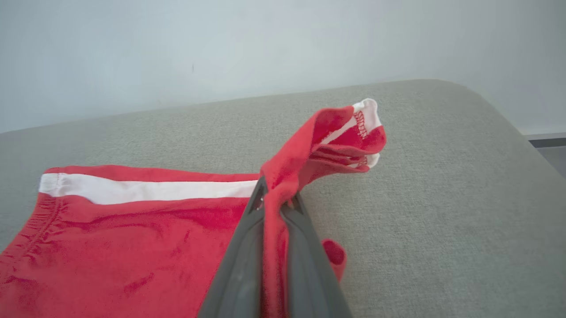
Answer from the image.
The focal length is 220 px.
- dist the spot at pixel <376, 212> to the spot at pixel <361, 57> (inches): 13.7
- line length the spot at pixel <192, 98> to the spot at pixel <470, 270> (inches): 21.7
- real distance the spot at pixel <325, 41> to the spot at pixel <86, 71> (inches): 20.6
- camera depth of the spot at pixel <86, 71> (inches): 18.1
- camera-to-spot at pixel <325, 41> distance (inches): 15.8
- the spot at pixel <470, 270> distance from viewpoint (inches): 6.2
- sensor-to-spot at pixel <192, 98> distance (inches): 19.6
